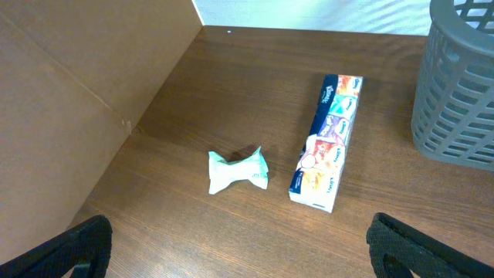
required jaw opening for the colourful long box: 67 millimetres
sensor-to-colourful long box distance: 405 millimetres
